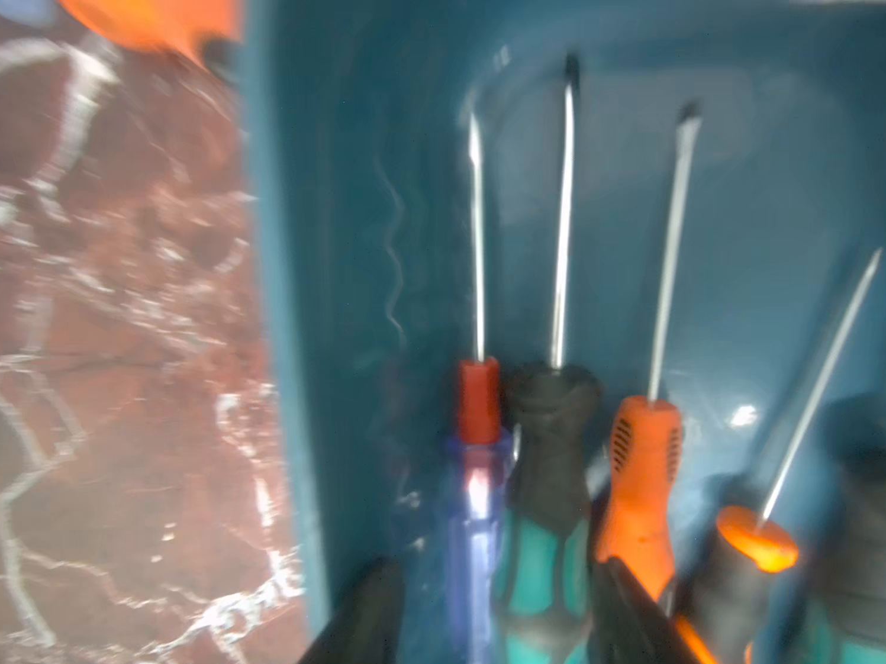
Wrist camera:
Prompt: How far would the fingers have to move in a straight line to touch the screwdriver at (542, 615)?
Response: 20mm

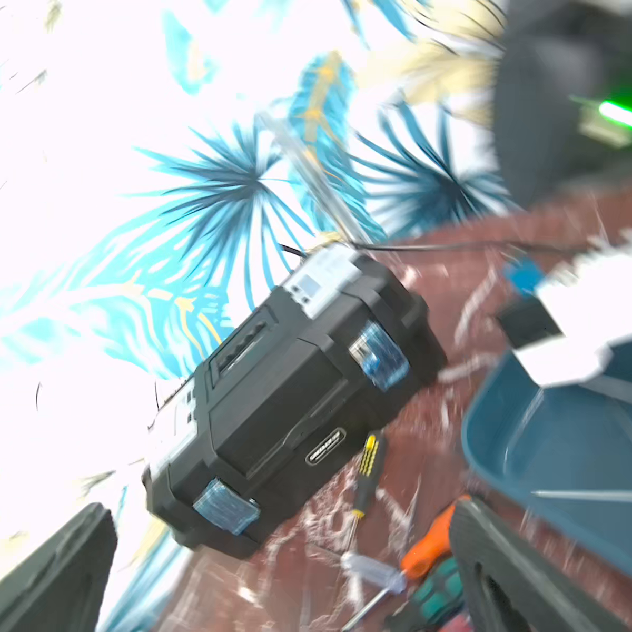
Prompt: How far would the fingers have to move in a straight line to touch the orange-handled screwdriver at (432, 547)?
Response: 318mm

